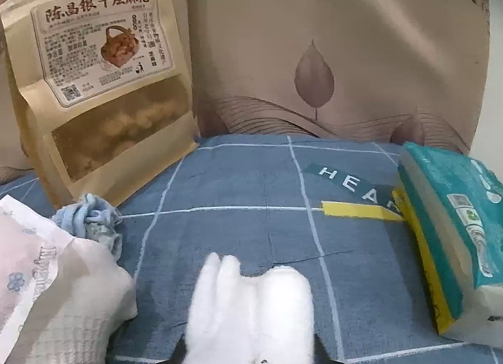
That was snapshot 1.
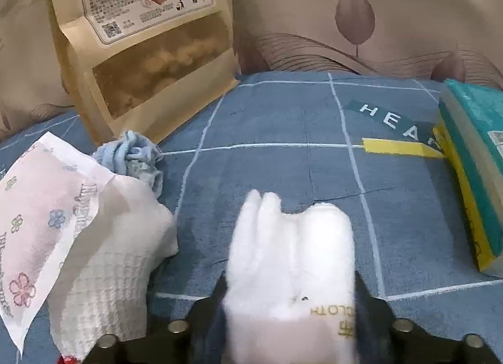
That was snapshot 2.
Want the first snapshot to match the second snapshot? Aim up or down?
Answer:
down
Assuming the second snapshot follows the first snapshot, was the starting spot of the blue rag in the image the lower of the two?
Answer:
yes
